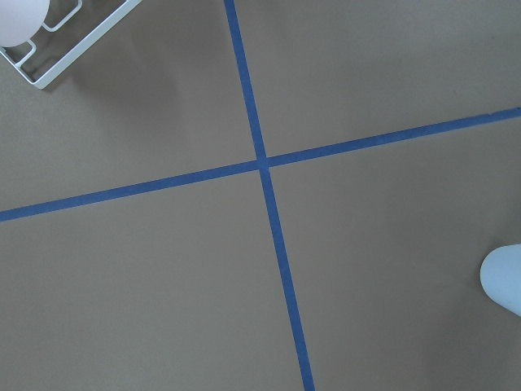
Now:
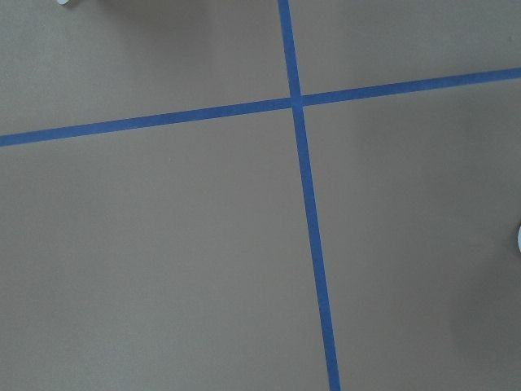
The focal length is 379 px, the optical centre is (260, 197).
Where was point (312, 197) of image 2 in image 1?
[283, 251]
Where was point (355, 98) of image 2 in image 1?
[316, 156]
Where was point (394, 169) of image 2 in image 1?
[358, 219]
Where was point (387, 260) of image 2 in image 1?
[358, 306]
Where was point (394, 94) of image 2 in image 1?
[352, 150]
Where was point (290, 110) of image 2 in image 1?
[257, 171]
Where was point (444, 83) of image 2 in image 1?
[398, 137]
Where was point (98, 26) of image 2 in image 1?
[75, 107]
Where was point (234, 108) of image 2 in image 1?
[205, 174]
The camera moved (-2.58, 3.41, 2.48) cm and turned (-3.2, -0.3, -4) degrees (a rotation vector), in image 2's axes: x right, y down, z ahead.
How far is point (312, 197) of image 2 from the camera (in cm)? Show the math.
Same point in image 1: (283, 251)
Lens distortion: small
Without the rotation = (283, 251) rotated by (3.2, 0.3, 4) degrees = (282, 231)
Parallax in y = 231 − 197 = 34 px
Pixels from centre = 231 − 197 = 34 px
Depth = (focal length × move down − pixels from centre × move ahead) ÷ parallax = (379 × 3.41 − 34 × 2.48) ÷ 34 = (1292.39 − 84.32) ÷ 34 = 1208.07 ÷ 34 = 35.5 cm
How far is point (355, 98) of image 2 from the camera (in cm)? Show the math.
Same point in image 1: (316, 156)
Lens distortion: small
Without the rotation = (316, 156) rotated by (3.2, 0.3, 4) degrees = (322, 139)
Parallax in y = 139 − 98 = 41 px
Pixels from centre = 139 − 197 = -58 px
Depth = (focal length × move down − pixels from centre × move ahead) ÷ parallax = (379 × 3.41 − (-58) × 2.48) ÷ 41 = (1292.39 − (-143.84)) ÷ 41 = 1436.23 ÷ 41 = 35.0 cm
